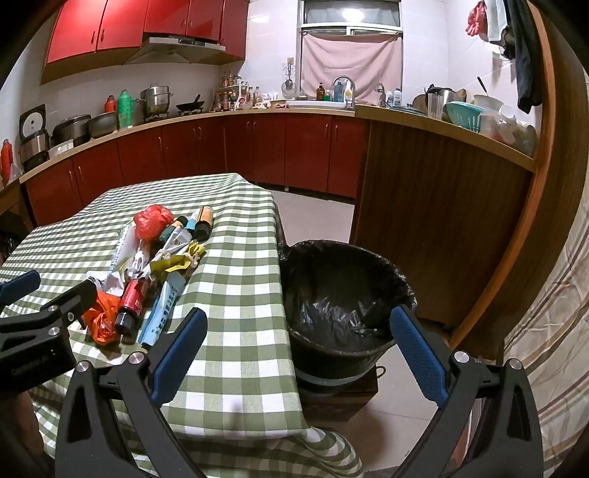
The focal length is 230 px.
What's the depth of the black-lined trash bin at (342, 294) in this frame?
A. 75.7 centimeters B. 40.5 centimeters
B

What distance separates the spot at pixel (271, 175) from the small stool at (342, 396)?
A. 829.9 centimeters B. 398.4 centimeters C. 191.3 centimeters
C

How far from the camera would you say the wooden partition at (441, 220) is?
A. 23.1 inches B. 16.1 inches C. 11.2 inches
A

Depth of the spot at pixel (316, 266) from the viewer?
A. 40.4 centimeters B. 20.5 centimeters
A

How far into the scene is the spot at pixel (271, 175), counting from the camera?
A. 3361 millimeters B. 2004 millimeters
B

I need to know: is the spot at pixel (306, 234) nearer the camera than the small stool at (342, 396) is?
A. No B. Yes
A

